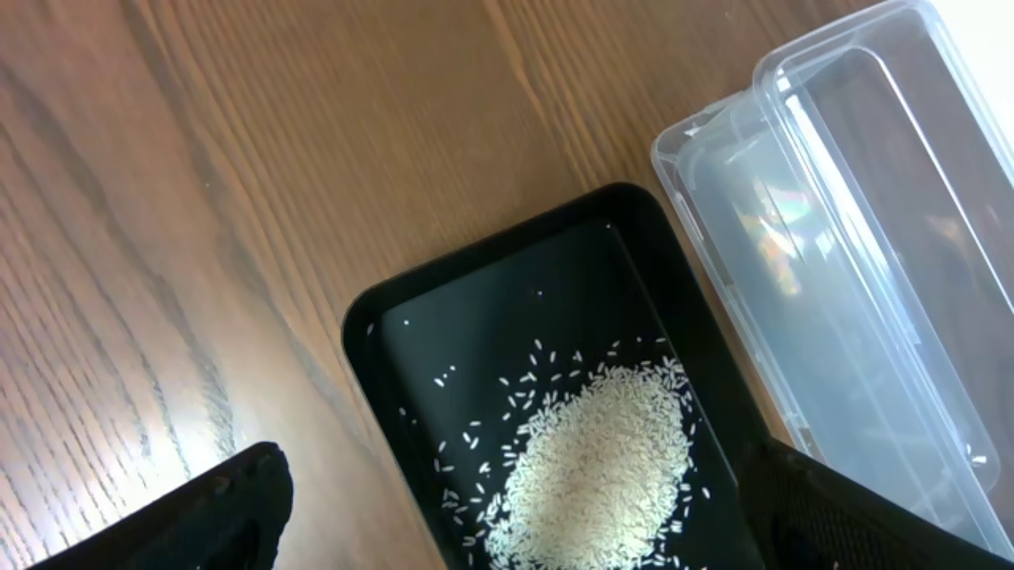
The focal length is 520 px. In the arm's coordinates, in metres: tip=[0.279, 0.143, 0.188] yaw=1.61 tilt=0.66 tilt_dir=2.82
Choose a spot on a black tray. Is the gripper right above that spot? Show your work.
Black tray: pixel (575, 282)
Where the gripper would land: (413, 400)
Gap right in the image ≈ 0.094 m
Gap up in the image ≈ 0.069 m
Image right, in the arm's axes = (cos(yaw), sin(yaw)) = (cos(1.61), sin(1.61)) = (-0.039, 0.999)
Image up, in the arm's axes = (-sin(yaw), cos(yaw)) = (-0.999, -0.039)
Move = gap right × image right + gap up × image up = 0.094 × (-0.039, 0.999) + 0.069 × (-0.999, -0.039) = (-0.073, 0.091) m
Goal = tip + move = (0.279, 0.143) + (-0.073, 0.091) = (0.206, 0.234) m
Distance to move = √((-0.073)² + 0.091²) = 0.117 m
Lined up (within 0.02 m)? 0.117 ≥ 0.02, so no
